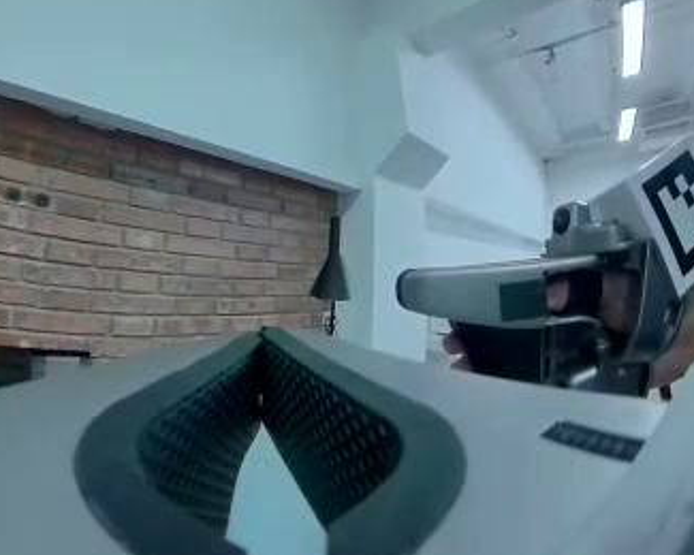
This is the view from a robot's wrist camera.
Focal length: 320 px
Depth check: which is nearer the camera, the spot at (554,129) or the spot at (509,114)?

spot at (509,114)

Guess how far the spot at (481,227) is from the lens. Use metres. Round it. Digits only.

2.8

Between the spot at (483,120) and the spot at (554,129), what's the distance in metres? Round it. Digits only.

2.8

Depth estimate for the spot at (554,65), please. Use metres. Round it. Digits only.

2.9

Distance of the spot at (483,120) from the lens in metres? Round it. Digits only.

3.0

Now find how far the spot at (361,56) is from the spot at (481,227). Use metres. Round it. Digits only.

2.0

In this photo, does the spot at (361,56) lie less than 2 meters from the point the shot was taken from? True or false?

true

